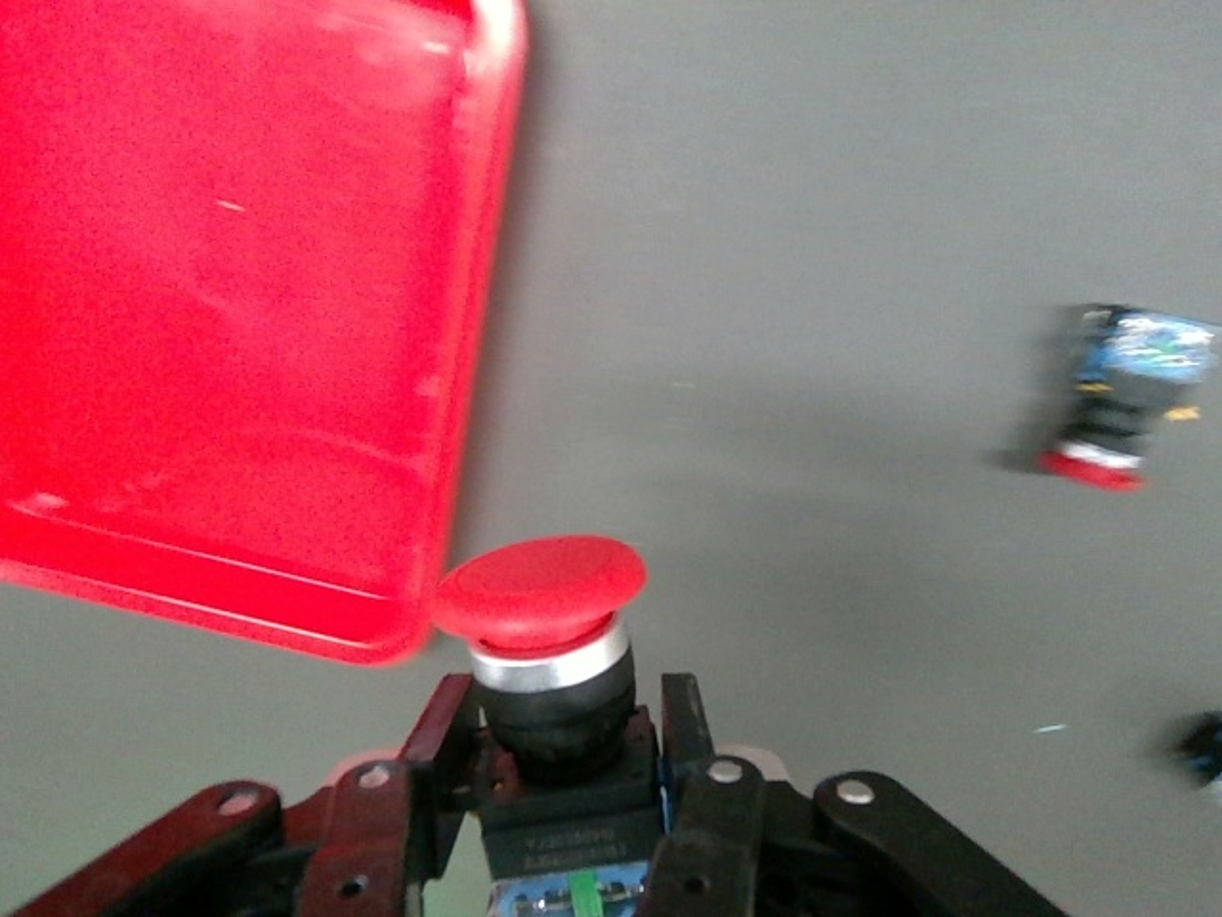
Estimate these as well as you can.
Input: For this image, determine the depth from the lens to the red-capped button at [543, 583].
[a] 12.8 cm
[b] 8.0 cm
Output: a
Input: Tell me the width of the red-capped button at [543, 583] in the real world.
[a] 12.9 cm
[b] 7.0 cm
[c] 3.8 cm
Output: c
